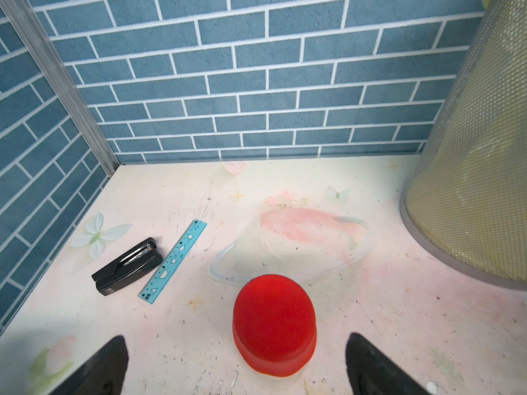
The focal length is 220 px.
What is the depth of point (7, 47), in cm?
39.1
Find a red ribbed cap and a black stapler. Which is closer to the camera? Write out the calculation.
Red ribbed cap: pixel (274, 324), depth ≈ 16.8 cm
Black stapler: pixel (126, 267), depth ≈ 34.5 cm
Depths: 16.8 < 34.5
Closer to the camera: red ribbed cap
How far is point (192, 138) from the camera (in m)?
0.529
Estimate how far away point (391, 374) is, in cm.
6.8
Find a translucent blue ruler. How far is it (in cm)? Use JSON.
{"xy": [173, 262], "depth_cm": 36.8}
